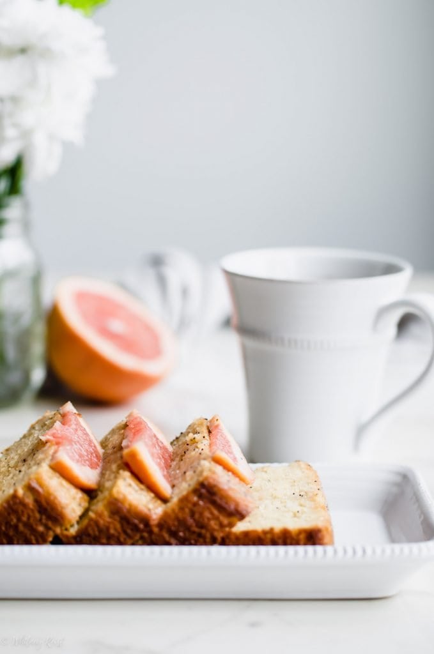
Query: Guess how far the halved grapefruit at 106,342 is from the lens. Answer in mm. No need to be exact. Reply in plain English.
Result: The depth is 766 millimeters.
Query: How far back is the mug rim at 323,251 relative to the cake slice at 201,492, as seen by the camera, in mm? No need to be exact. Reply in plain English.
Result: The mug rim at 323,251 is 181 millimeters farther back.
Query: depth of the surface at 137,323
Answer in mm. No need to be exact. Reply in plain English.
Result: Looks like 817 millimeters.
